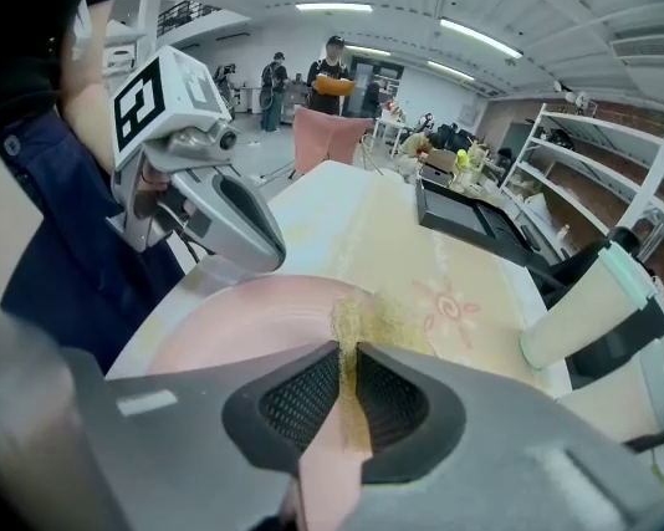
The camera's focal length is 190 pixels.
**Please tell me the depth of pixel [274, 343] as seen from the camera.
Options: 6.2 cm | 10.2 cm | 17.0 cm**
17.0 cm

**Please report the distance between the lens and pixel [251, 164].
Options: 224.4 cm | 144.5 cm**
224.4 cm

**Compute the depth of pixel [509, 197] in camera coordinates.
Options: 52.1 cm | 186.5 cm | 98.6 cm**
186.5 cm

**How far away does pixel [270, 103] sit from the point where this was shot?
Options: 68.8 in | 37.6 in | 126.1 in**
126.1 in

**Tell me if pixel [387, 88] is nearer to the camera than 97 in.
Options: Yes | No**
No

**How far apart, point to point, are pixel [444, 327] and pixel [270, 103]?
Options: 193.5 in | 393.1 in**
193.5 in

